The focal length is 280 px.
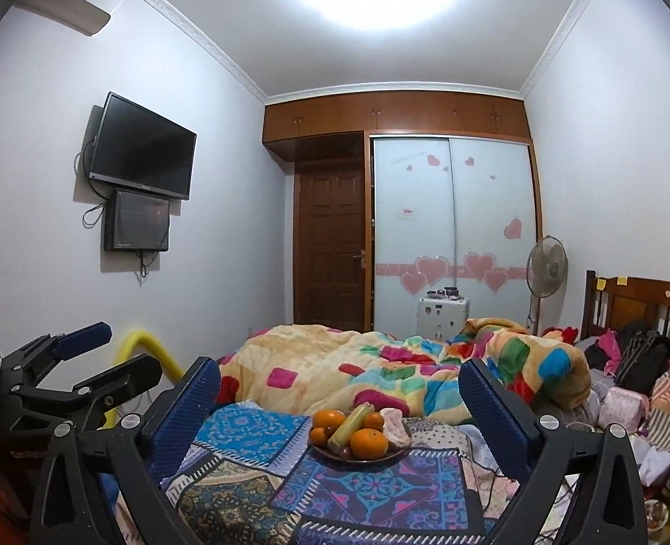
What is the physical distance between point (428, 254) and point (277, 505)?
2196mm

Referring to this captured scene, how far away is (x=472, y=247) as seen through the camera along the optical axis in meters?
2.149

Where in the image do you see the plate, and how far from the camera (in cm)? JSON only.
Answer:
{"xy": [350, 458], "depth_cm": 39.9}

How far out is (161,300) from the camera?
1411 mm

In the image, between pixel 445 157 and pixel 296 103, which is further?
pixel 296 103

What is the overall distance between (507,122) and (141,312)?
10.252 feet

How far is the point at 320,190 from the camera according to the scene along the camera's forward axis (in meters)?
3.089

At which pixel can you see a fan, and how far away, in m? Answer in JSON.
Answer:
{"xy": [547, 263], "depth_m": 1.530}

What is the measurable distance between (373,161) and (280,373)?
2.017 metres

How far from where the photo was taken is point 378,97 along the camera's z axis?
226.3 centimetres

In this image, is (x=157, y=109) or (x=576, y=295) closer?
(x=157, y=109)

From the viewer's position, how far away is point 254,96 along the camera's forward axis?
2.297m

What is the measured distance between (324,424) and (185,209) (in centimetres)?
161.9

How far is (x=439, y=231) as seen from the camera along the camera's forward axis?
87.82 inches

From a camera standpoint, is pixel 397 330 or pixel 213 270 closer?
pixel 213 270

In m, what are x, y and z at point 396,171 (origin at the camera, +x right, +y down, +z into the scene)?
(0.524, -0.866, 2.304)

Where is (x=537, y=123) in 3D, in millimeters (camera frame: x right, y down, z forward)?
(1736, -1304, 1746)

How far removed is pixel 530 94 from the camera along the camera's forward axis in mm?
1741

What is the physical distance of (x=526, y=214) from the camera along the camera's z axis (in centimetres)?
200.7
